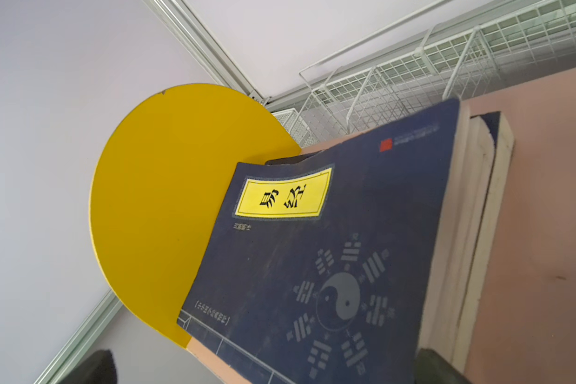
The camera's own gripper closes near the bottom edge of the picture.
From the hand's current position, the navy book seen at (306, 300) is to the right.
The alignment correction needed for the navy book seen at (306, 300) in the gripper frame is 0.022 m to the right and 0.023 m down.
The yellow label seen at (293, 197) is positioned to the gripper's right.
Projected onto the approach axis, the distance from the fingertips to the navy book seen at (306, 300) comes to 0.048 m.
